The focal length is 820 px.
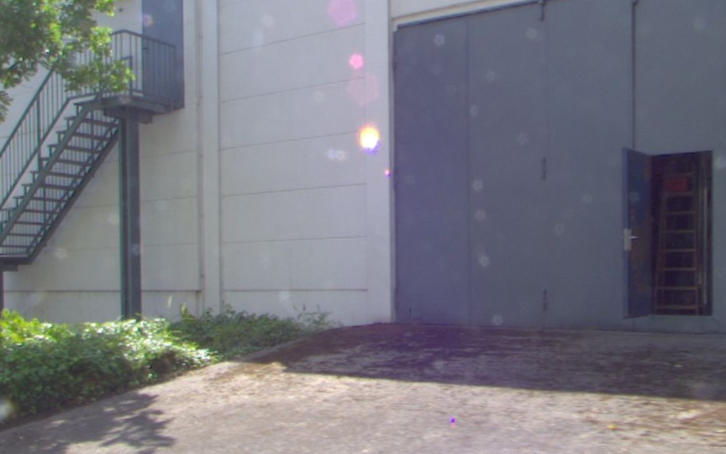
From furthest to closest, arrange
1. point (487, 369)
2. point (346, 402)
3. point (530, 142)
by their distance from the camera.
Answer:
point (530, 142) → point (487, 369) → point (346, 402)

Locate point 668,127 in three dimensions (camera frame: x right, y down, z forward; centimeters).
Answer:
(366, -114, 976)

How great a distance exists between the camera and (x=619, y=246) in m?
10.0

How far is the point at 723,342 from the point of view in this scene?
841 cm

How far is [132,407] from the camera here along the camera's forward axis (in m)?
7.67

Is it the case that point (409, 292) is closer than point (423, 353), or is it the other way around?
point (423, 353)

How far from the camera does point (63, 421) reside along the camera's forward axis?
24.3ft

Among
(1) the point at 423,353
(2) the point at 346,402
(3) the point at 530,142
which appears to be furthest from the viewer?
(3) the point at 530,142

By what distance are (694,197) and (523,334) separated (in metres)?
3.25

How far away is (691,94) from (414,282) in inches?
173

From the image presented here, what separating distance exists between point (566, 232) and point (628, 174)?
4.72 feet

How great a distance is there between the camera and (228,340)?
1098 cm

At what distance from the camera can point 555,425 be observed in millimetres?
5875

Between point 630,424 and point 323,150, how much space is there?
25.8 feet

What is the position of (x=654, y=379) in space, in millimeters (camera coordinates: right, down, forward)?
(2574, 1285, 7054)

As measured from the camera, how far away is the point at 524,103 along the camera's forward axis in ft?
35.8

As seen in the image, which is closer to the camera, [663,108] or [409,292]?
[663,108]

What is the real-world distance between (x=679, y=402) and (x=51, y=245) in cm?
1326

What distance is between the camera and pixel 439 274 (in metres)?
11.5

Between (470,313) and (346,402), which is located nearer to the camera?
(346,402)

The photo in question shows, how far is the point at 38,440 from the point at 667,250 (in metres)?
8.56

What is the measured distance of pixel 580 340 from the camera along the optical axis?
9.08 m

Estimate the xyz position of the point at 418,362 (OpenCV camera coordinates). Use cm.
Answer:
(59, 138, 867)
